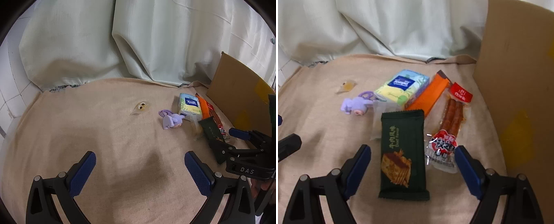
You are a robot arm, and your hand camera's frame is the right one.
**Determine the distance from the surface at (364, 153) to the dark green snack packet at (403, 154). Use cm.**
Best guess: 4.1 centimetres.

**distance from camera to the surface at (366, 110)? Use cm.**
Looks like 16.9 centimetres.

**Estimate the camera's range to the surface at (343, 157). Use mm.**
The camera is 128 millimetres from the surface at (343, 157).

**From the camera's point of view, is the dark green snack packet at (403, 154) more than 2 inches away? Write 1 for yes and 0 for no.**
1

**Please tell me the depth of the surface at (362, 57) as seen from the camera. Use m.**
The depth is 0.287 metres.

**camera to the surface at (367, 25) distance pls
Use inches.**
8.6 inches or so.

